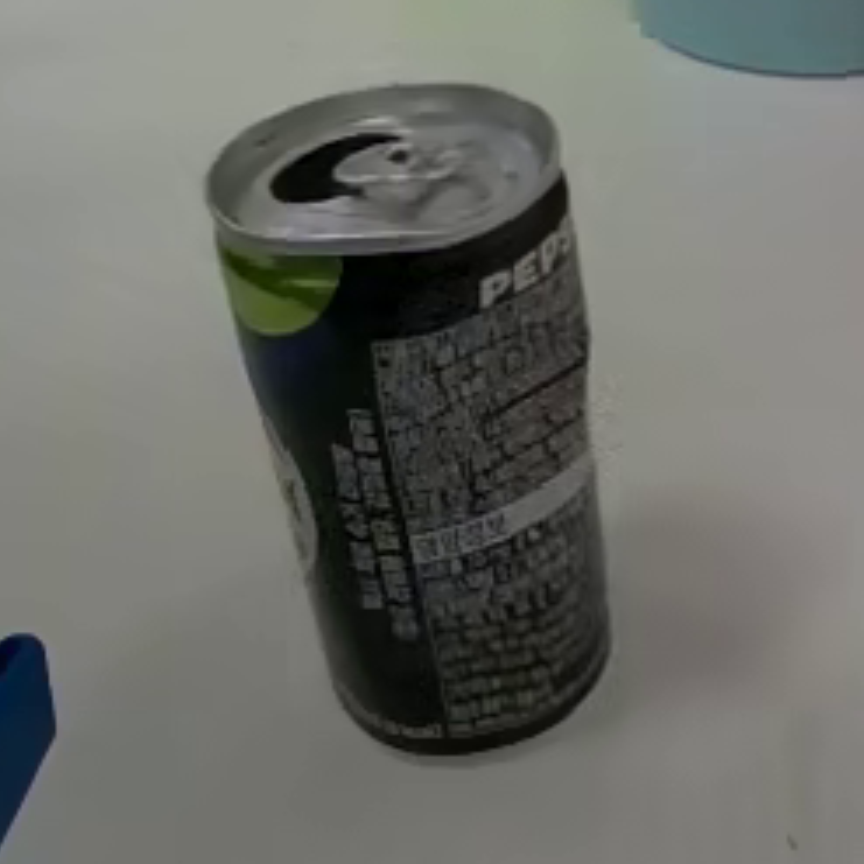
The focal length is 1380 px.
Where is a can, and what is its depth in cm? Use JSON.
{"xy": [411, 327], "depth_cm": 18.9}
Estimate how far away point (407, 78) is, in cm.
48.9
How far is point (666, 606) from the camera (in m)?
0.260
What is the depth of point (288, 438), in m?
0.204
